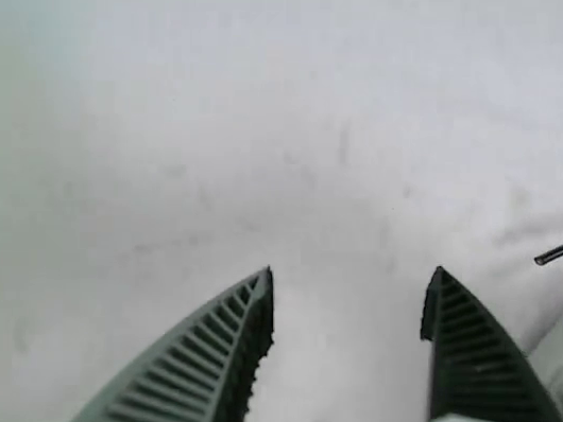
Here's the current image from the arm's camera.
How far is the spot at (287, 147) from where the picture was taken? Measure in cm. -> approximately 17.1 cm
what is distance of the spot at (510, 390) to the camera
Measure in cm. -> approximately 8.0 cm
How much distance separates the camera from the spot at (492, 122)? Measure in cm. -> approximately 17.3 cm
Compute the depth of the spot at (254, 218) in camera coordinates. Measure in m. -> approximately 0.168 m
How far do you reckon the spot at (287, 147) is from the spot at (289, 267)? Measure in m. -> approximately 0.042 m
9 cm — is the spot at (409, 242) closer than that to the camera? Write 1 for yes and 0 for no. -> 0
